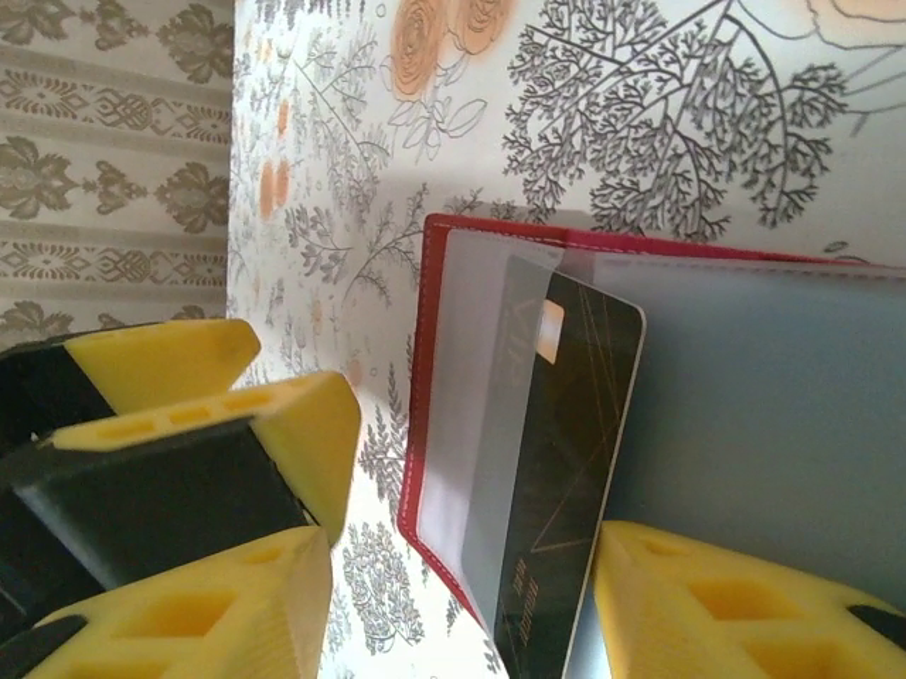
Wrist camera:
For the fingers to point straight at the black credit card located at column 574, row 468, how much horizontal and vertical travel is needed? Right: 2.0 cm and up: 0.7 cm
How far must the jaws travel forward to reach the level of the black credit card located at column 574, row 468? Approximately 1.2 cm
